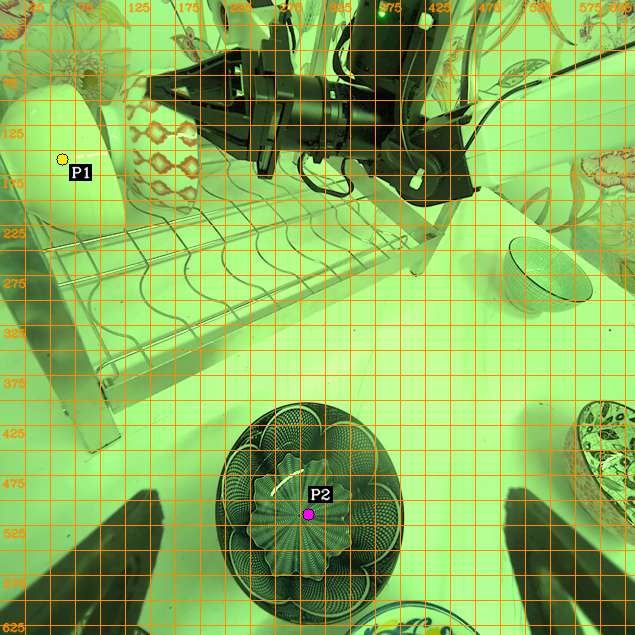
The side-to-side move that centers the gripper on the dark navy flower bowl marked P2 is 0.016 m to the left.
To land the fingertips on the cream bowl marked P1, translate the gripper 0.197 m to the left, 0.062 m up and 0.221 m forward.
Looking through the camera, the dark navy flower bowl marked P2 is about 0.252 m away.
